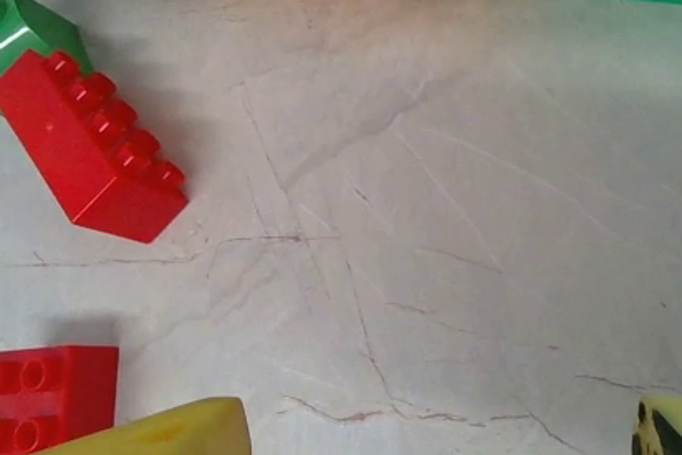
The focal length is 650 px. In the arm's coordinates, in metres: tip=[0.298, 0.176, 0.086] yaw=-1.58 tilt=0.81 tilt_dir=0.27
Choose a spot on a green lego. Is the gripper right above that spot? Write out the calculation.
Green lego: pixel (4, 25)
Where the gripper would land: (522, 417)
Error right in the image ≈ -0.161 m
Error up in the image ≈ 0.123 m
Image right, in the arm's axes = (cos(yaw), sin(yaw)) = (cos(-1.58), sin(-1.58)) = (-0.009, -1.000)
Image up, in the arm's axes = (-sin(yaw), cos(yaw)) = (1.000, -0.009)
Move = error right · image right + error up · image up = -0.161 · (-0.009, -1.000) + 0.123 · (1.000, -0.009) = (0.124, 0.160) m
Goal = tip + move = (0.298, 0.176) + (0.124, 0.160) = (0.422, 0.336) m
Distance to move = √(0.124² + 0.160²) = 0.202 m
Lined up (within 0.02 m)? 0.202 ≥ 0.02, so no
